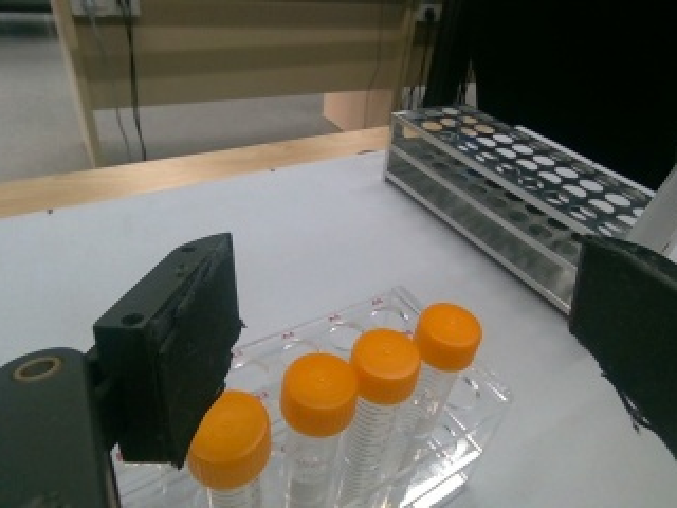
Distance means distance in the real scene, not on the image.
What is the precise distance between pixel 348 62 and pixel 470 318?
1.739 metres

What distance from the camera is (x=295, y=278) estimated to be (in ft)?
1.130

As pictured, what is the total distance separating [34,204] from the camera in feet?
1.386

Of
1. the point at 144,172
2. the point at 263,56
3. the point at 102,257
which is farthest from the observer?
the point at 263,56

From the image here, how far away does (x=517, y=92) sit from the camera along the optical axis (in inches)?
54.64

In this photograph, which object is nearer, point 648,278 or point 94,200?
point 648,278

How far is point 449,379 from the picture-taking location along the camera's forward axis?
0.150m

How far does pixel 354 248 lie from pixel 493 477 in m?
0.203

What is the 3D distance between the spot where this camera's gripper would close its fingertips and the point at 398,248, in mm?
279

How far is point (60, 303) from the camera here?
0.302m

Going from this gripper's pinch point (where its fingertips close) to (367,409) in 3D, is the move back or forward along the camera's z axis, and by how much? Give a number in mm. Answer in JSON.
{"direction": "forward", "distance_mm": 26}

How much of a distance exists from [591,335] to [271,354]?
13.5cm

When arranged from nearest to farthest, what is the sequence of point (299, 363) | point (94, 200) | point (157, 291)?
point (157, 291) < point (299, 363) < point (94, 200)

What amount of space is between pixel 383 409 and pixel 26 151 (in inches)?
89.31

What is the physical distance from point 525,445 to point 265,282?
19.9 centimetres

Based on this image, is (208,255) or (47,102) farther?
(47,102)

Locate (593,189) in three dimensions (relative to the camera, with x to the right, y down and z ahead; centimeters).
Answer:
(19.7, -5.0, 34.5)

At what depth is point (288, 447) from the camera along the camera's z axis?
0.132 m

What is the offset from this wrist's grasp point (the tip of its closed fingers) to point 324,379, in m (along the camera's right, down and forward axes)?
(-0.018, 0.032, 0.013)

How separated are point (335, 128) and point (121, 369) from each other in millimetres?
2462

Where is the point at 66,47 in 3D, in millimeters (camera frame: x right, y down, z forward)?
(-800, -609, 1377)

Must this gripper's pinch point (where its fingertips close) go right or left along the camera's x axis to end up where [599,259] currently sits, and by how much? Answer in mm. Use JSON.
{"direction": "right", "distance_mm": 37}

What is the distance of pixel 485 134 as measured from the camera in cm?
41.9

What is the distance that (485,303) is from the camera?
1.117 feet

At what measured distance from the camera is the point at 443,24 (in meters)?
1.469

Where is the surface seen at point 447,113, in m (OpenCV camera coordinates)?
(0.109, -0.141, 0.455)

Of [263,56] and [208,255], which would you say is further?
[263,56]
